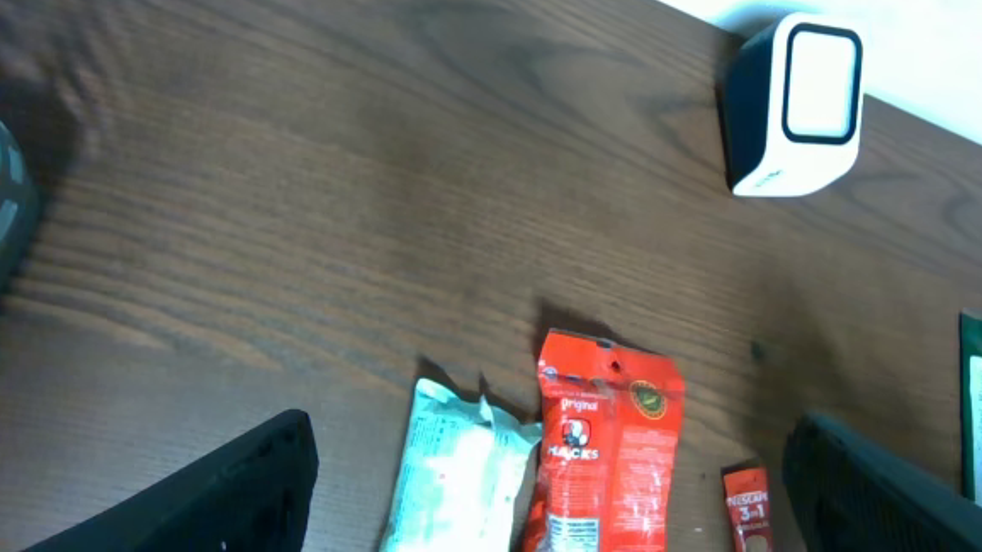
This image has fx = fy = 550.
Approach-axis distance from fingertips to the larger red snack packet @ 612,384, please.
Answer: 209 millimetres
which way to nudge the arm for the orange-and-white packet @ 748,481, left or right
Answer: right
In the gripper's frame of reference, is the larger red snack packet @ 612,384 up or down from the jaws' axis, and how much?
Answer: 163 millimetres down
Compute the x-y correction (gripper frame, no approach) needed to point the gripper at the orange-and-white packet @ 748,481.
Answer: 149 millimetres to the right, 261 millimetres down
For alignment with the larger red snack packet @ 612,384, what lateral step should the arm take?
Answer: 43 millimetres to the right
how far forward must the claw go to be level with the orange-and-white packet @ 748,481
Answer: 217 millimetres
